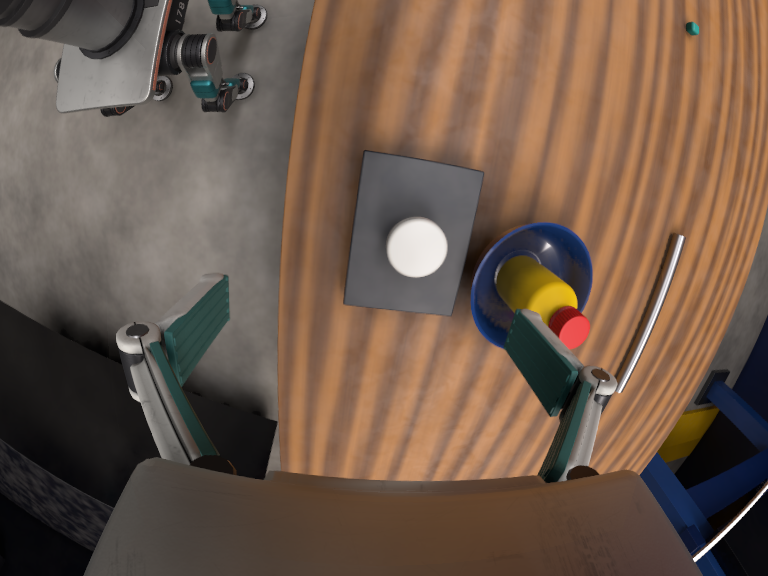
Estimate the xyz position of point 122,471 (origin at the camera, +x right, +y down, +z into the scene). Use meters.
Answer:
(-0.747, 0.524, 0.719)

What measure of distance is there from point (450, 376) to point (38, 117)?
74.69 inches

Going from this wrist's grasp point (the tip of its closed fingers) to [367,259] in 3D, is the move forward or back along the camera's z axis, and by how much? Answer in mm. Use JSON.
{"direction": "forward", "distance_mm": 181}

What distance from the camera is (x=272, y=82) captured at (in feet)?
3.313

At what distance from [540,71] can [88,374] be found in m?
1.488

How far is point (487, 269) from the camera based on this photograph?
0.384 meters

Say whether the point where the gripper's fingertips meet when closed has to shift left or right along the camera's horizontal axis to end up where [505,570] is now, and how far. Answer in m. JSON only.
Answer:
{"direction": "right", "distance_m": 0.022}

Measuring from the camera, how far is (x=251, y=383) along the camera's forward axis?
1.463 metres

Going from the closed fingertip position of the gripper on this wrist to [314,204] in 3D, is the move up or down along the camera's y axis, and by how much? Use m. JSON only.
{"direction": "up", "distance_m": 0.100}

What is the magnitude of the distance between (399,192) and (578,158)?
222 mm

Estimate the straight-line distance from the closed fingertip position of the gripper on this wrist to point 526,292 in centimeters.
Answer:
20.7

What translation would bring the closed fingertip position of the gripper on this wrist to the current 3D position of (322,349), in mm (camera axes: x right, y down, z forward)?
(-71, 63, 253)

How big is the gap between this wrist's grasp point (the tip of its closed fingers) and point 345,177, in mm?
219

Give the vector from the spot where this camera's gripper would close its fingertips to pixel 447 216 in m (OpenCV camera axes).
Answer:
(0.068, -0.083, 0.169)

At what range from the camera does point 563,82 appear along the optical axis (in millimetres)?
316

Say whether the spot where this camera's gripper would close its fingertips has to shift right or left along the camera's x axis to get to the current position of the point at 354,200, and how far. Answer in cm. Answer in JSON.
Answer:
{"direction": "left", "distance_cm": 2.6}

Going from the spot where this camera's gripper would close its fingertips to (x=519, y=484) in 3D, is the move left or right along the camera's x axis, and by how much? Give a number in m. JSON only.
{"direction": "right", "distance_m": 0.031}

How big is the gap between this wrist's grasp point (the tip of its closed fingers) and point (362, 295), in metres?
0.196

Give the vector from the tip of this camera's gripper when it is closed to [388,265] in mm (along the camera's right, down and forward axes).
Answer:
(9, -36, 185)

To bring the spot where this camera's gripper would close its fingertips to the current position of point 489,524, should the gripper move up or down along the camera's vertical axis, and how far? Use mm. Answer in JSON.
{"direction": "down", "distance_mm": 23}
